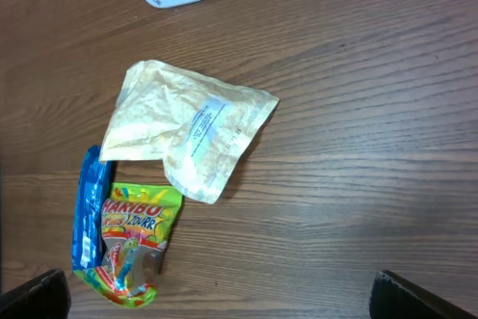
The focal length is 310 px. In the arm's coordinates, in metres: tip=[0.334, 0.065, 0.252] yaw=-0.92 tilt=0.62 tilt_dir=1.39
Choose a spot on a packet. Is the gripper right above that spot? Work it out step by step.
Packet: pixel (187, 120)
Going straight down, the gripper lands at: (326, 208)
Error right in the picture: about -0.149 m
Error up in the picture: about 0.097 m
Picture right, in the arm's axes = (cos(yaw), sin(yaw)) = (cos(-0.92), sin(-0.92)) = (0.606, -0.796)
Picture up, in the arm's axes = (-sin(yaw), cos(yaw)) = (0.796, 0.606)
Move = error right * picture right + error up * picture up = -0.149 * (0.606, -0.796) + 0.097 * (0.796, 0.606) = (-0.013, 0.177) m
Goal = tip + move = (0.334, 0.065) + (-0.013, 0.177) = (0.321, 0.242) m
Length of the move = sqrt((-0.013)^2 + 0.177^2) = 0.177 m
Lined up (within 0.02 m)? 0.177 >= 0.02, so no
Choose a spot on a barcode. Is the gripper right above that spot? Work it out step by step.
Barcode: pixel (87, 239)
Going straight down, the gripper lands at: (326, 208)
Error right in the picture: about -0.333 m
Error up in the picture: about -0.061 m
Picture right, in the arm's axes = (cos(yaw), sin(yaw)) = (cos(-0.92), sin(-0.92)) = (0.606, -0.796)
Picture up, in the arm's axes = (-sin(yaw), cos(yaw)) = (0.796, 0.606)
Move = error right * picture right + error up * picture up = -0.333 * (0.606, -0.796) + (-0.061) * (0.796, 0.606) = (-0.250, 0.228) m
Goal = tip + move = (0.334, 0.065) + (-0.250, 0.228) = (0.084, 0.293) m
Length of the move = sqrt((-0.250)^2 + 0.228^2) = 0.338 m
Lined up (within 0.02 m)? 0.338 >= 0.02, so no
